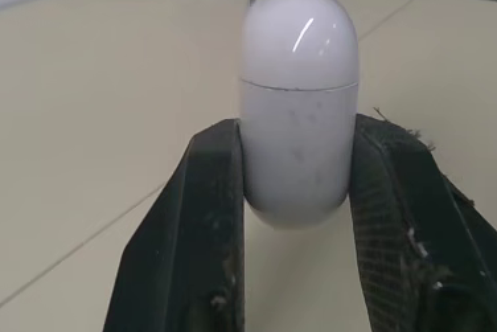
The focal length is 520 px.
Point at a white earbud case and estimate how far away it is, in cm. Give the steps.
Position in the image: (294, 103)
Endpoints: (239, 102), (356, 102)
Size in pixels = 356 - 239 = 117 px
Actual size ≈ 1.9 cm
Distance = focal length · actual size / size in pixels = 520 · 1.9 / 117 = 8.4 cm
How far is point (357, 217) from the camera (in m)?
0.08
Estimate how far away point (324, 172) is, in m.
0.08
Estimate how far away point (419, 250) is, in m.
0.06
